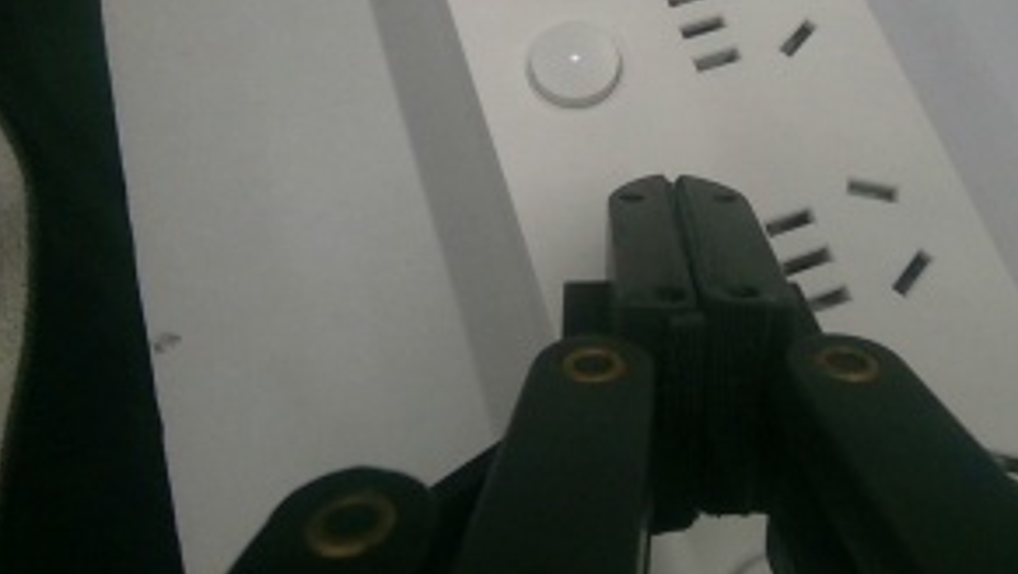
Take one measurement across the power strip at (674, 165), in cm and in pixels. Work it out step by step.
True span ≈ 6.8 cm
Endpoints: (525, 244), (890, 52)
Span in pixels = √((890 − 525)² + (244 − 52)²) = 412 px
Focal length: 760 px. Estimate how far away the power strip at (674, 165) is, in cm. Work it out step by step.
Distance from the camera = focal length × true span ÷ span in pixels = 760 × 6.8 ÷ 412 = 12.5 cm
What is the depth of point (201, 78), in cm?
15.9
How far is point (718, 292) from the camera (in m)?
0.072
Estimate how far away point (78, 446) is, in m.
0.192
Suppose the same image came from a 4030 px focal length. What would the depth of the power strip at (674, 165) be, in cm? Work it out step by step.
Distance from the camera = focal length × true span ÷ span in pixels = 4030 × 6.8 ÷ 412 = 66.5 cm
